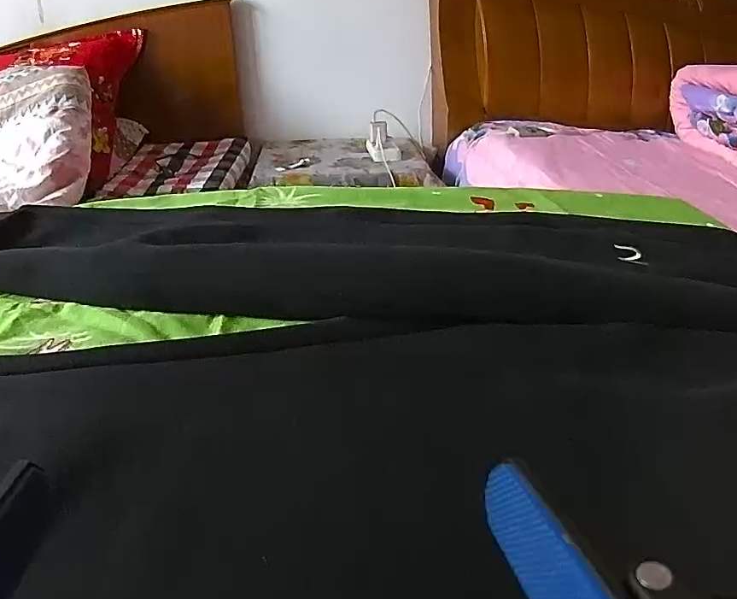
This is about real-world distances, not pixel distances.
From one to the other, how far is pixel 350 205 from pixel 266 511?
14.21 inches

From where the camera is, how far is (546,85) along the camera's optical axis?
149.6cm

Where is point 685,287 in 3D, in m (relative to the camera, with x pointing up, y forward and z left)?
(0.011, 0.344, -0.240)

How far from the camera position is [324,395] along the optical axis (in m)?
0.275

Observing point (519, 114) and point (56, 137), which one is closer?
point (56, 137)

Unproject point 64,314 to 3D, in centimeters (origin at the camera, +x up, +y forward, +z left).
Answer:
(-1.0, 36.0, 23.3)

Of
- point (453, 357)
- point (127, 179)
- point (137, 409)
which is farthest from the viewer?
point (127, 179)

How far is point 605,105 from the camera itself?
1526 millimetres

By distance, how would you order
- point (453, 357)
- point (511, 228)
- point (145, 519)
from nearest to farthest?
point (145, 519), point (453, 357), point (511, 228)

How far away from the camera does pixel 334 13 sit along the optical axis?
1.495 meters

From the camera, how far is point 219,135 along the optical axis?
160.7 centimetres

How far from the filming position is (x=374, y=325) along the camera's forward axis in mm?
328

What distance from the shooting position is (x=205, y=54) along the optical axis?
1.471 m

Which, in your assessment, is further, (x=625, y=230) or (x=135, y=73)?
(x=135, y=73)

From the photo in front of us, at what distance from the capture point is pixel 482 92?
1.521 m

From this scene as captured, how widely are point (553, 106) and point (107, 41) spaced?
1387 mm

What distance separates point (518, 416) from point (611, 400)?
0.190ft

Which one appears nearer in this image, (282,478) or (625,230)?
(282,478)

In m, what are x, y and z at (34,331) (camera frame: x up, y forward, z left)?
(-0.022, 0.336, 0.246)

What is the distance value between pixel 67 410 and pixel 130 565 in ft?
0.379

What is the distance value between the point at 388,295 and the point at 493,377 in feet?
0.286

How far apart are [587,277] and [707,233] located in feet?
0.900

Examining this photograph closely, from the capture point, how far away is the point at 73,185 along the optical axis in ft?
3.455
